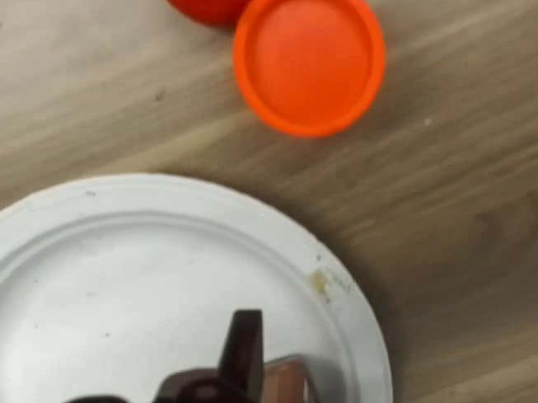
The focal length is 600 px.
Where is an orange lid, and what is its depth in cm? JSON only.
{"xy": [307, 45], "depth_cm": 20.2}
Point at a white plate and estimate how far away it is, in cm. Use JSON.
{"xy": [91, 288], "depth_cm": 27.8}
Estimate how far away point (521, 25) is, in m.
0.249
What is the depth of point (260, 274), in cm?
27.3
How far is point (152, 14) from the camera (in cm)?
24.8
